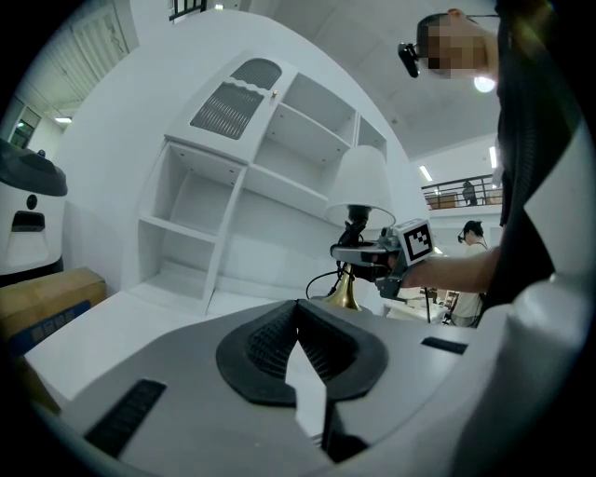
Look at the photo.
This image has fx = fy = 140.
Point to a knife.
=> I don't see any knife in this image.
